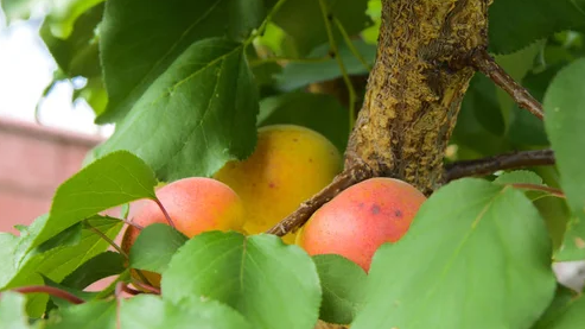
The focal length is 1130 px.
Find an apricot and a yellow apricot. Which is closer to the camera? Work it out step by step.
Apricot: pixel (362, 220), depth ≈ 37.2 cm
Yellow apricot: pixel (281, 174), depth ≈ 45.1 cm
Compare the depths: 37.2 < 45.1
Closer: apricot
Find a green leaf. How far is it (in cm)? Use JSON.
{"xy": [452, 288], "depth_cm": 29.9}
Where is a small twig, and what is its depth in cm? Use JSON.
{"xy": [497, 164], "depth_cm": 46.1}
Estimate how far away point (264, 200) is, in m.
0.450
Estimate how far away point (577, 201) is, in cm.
29.2
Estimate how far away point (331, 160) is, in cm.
46.4
